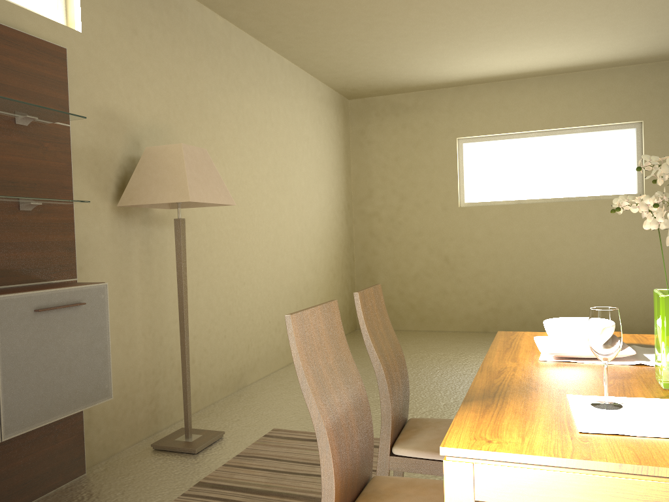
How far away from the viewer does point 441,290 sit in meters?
7.19

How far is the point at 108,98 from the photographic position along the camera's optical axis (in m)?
3.38

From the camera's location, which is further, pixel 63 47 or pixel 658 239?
pixel 658 239

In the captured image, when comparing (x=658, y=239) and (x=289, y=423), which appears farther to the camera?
(x=658, y=239)

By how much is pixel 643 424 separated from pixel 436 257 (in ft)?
19.7

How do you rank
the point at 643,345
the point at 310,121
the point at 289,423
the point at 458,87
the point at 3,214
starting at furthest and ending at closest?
1. the point at 458,87
2. the point at 310,121
3. the point at 289,423
4. the point at 3,214
5. the point at 643,345

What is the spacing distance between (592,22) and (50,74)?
4362 millimetres

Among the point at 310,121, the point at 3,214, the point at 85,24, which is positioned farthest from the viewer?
the point at 310,121

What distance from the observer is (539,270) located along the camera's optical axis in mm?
6785

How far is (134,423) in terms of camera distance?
3.52 m

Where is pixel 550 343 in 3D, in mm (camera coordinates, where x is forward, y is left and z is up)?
(2058, -767, -328)

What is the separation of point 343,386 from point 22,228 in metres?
1.93

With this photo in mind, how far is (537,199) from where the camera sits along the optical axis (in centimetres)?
686

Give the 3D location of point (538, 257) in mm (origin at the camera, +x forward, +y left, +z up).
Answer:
(6788, -2384, -80)

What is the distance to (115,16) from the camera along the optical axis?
3.46 meters

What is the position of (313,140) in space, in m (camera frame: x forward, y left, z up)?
(6.36, 0.23, 1.22)

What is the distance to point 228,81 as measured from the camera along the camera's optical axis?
4.68 meters

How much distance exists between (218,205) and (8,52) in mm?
1399

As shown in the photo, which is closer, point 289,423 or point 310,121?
point 289,423

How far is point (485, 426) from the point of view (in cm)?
126

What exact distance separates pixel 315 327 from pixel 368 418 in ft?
1.21

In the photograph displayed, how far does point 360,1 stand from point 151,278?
8.45ft

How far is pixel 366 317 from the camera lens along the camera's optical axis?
2085 mm
